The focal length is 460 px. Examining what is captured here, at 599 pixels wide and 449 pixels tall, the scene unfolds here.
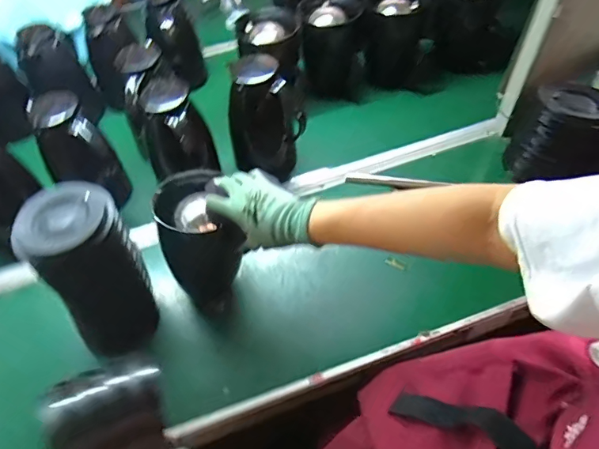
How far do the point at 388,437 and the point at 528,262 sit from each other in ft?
1.09

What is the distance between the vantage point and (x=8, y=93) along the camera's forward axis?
0.95 meters

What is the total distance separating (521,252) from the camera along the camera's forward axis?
0.38m

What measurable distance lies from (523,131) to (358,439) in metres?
0.61

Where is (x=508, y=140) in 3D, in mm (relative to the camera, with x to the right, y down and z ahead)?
(408, -165, 923)

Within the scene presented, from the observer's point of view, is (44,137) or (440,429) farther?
(44,137)

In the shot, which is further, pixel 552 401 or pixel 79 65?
pixel 79 65

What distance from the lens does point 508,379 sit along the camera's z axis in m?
0.52

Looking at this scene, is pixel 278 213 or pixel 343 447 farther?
pixel 343 447

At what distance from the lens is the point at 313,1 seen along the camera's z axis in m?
1.03

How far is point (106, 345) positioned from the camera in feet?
2.24

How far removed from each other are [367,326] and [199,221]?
325mm

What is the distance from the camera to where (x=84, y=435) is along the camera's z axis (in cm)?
33.9

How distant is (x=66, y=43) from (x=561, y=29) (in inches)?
41.32

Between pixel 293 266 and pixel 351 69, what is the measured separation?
1.735 ft

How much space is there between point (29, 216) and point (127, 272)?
6.99 inches

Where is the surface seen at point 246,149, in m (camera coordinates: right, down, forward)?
(-0.105, -0.147, 0.891)

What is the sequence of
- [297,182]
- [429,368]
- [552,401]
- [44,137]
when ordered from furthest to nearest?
1. [297,182]
2. [44,137]
3. [429,368]
4. [552,401]

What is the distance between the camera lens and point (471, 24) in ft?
3.27

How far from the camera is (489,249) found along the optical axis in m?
0.42

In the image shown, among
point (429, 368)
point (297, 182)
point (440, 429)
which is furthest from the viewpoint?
point (297, 182)

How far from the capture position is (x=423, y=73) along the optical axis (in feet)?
3.56

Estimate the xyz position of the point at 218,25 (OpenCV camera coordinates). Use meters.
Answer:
(-0.235, -0.576, 1.317)
